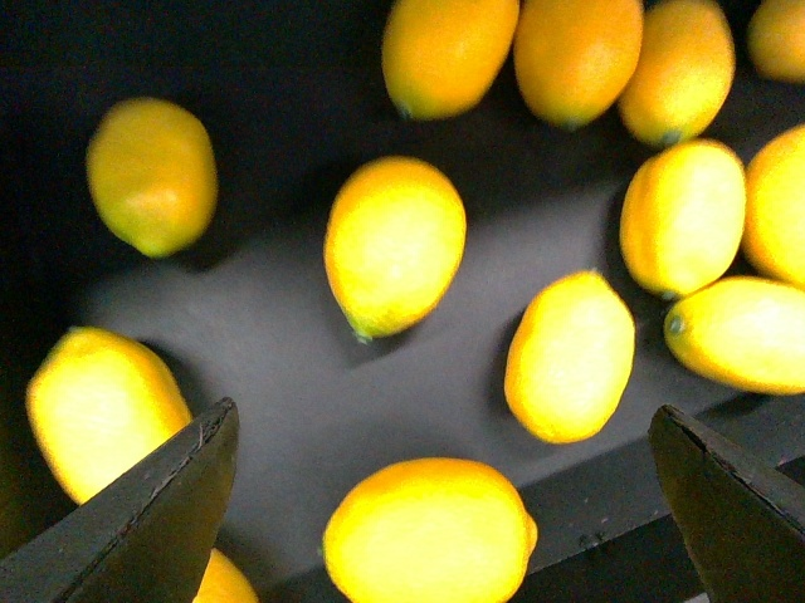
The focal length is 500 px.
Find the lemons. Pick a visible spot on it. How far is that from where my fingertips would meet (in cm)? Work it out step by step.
Where the fingertips would meet: pixel (442, 420), depth ~ 10.0 cm
Lemons: pixel (393, 245), depth ~ 20.4 cm
Ahead = object depth - fingertip depth = 20.4 - 10.0 = 10.4 cm
Right of the fingertips ~ -1.2 cm
Down from the fingertips ~ -4.8 cm
Total distance = sqrt(ahead**2 + right**2 + down**2) = sqrt(10.4**2 + (-1.2)**2 + (-4.8)**2) = 11.5 cm
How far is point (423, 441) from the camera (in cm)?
24.5
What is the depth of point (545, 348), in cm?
21.8
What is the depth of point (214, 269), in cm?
25.7
